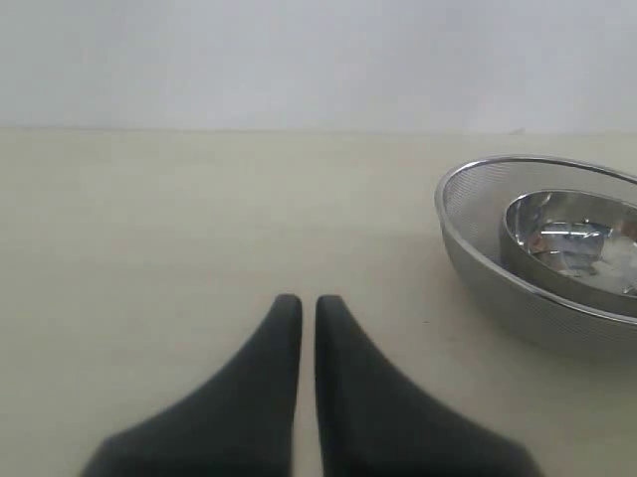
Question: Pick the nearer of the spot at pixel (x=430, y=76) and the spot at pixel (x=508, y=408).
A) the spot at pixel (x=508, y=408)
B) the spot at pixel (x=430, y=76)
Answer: A)

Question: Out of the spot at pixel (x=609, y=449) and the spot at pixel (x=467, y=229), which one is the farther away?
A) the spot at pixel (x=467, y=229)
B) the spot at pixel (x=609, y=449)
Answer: A)

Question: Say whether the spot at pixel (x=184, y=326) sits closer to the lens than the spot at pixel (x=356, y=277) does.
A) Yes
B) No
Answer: A)

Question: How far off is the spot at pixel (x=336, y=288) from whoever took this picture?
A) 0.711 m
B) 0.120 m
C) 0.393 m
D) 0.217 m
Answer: C)

